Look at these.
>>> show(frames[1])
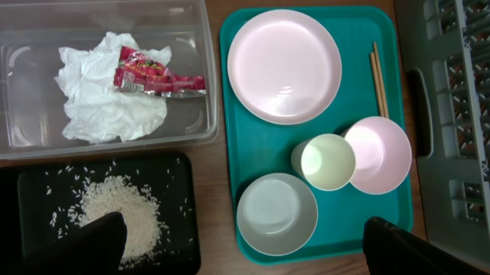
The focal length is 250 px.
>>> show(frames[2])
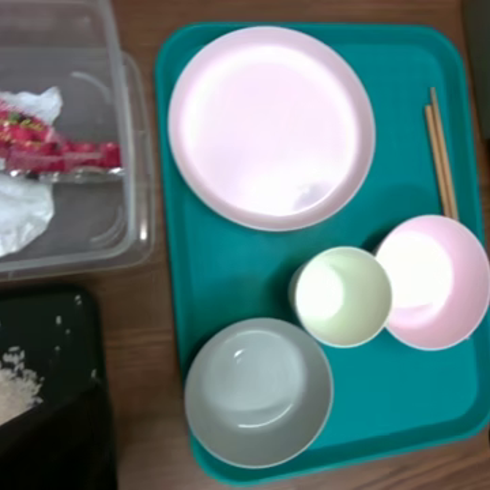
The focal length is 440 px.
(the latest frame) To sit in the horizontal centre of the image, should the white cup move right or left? left
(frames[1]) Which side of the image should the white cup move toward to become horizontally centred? left
